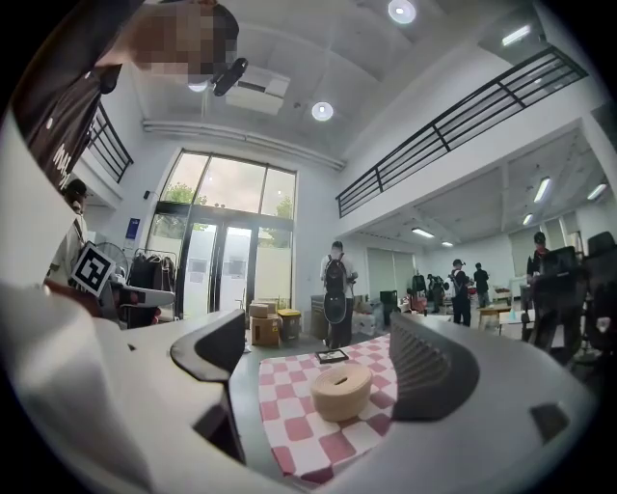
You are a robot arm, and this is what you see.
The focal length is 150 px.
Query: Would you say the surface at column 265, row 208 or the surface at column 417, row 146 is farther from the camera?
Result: The surface at column 265, row 208, it's more distant.
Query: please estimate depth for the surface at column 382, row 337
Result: 87 centimeters, roughly.
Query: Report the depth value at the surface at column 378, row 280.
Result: I'd estimate 463 centimeters.
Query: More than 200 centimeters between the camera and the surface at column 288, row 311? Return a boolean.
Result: true
